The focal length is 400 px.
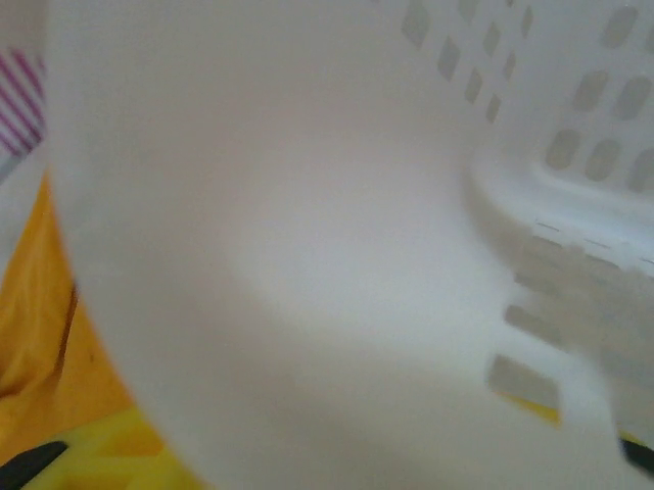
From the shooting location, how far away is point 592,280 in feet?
0.412

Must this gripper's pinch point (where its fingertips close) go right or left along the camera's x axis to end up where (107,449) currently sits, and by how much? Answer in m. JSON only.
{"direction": "left", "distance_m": 0.035}

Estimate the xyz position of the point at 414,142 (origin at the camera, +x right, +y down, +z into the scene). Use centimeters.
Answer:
(3.5, -3.9, 15.2)

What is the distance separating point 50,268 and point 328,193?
0.615ft

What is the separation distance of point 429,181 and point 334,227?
0.041 metres

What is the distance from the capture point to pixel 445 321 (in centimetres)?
14.6

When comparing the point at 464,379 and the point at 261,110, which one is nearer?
the point at 464,379

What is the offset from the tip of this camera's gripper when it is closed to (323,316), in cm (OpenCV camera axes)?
(-0.1, -0.6, 7.2)

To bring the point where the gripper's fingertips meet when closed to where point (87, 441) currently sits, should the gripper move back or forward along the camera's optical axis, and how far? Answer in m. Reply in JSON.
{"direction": "back", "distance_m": 0.030}

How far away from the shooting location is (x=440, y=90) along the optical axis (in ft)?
0.478

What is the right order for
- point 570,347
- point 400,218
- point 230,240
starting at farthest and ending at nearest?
point 230,240 → point 400,218 → point 570,347

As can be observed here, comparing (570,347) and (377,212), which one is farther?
(377,212)

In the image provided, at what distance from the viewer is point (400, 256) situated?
15.4 cm

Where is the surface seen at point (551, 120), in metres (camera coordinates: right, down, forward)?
(0.076, -0.042, 0.132)

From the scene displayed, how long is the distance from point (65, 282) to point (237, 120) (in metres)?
0.152

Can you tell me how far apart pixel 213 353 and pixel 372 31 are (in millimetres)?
151

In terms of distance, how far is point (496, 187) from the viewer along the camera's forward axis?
0.141 metres

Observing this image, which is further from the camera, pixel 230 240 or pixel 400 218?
pixel 230 240

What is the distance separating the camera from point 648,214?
0.387 ft

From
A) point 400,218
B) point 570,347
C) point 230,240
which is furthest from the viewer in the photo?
point 230,240

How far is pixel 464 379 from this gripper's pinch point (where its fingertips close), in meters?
0.069

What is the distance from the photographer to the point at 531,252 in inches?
5.32

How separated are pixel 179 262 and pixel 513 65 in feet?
0.546

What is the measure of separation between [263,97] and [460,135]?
0.081m

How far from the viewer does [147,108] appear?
0.190 meters

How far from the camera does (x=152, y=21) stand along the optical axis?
0.566 feet

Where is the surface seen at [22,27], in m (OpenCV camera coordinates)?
(-0.140, -0.103, 0.187)
